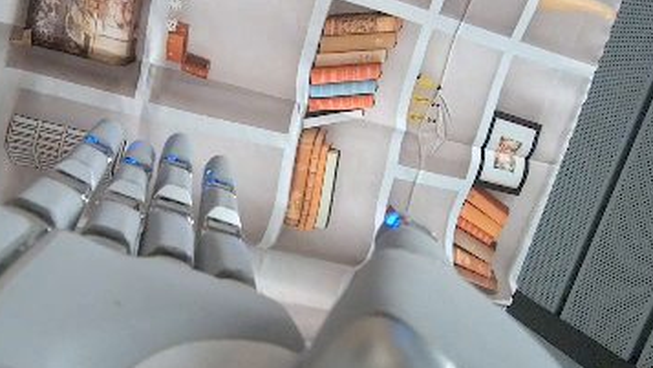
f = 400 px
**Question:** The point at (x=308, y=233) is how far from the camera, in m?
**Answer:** The point at (x=308, y=233) sits about 0.57 m away.

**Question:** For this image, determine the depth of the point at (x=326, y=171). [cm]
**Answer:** Its depth is about 57 cm.

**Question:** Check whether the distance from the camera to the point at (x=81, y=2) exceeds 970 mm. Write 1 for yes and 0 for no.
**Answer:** 0

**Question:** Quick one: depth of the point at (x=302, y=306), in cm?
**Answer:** About 61 cm.

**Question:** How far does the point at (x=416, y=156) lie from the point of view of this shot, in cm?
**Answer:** It's 63 cm away.

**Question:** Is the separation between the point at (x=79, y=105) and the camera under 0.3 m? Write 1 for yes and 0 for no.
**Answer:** 0

